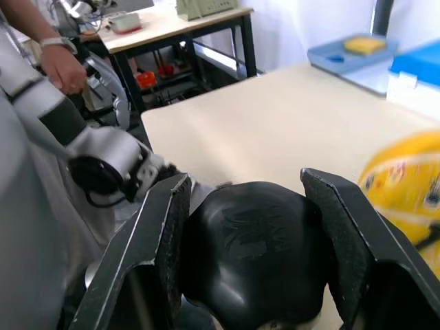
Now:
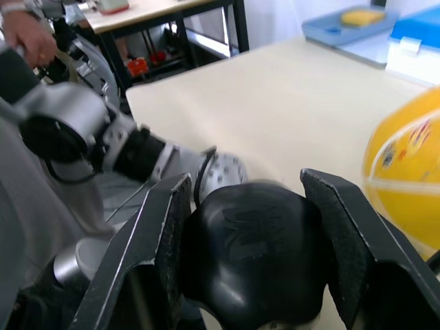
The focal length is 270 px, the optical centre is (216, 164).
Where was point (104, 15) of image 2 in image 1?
[117, 34]
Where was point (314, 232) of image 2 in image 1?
on the gripper
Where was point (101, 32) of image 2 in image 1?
[115, 52]
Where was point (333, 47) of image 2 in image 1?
[336, 75]
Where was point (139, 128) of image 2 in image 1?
[166, 165]
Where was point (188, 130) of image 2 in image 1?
[203, 156]
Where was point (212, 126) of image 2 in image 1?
[225, 152]
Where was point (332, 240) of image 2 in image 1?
on the gripper
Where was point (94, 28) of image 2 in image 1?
[109, 49]
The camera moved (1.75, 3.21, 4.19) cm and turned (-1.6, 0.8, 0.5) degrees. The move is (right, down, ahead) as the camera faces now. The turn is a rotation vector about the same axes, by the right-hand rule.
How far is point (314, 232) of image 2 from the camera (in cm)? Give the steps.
In image 1: it moves with the camera, so can't triangulate
Depth ≈ 7.5 cm
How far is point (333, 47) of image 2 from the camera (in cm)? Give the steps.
In image 1: (336, 75)
Lens distortion: small
Corrected for the turn = (336, 75) rotated by (1.6, -0.8, -0.5) degrees = (332, 66)
Parallax in y = 66 - 47 = 19 px
Pixels from centre = 66 - 164 = -98 px
Depth = (focal length * move down - pixels from centre * move ahead) / parallax = (270 * 3.21 - (-98) * 4.19) / 19 = (866.7 - (-410.62)) / 19 = 1277.32 / 19 = 67.2 cm
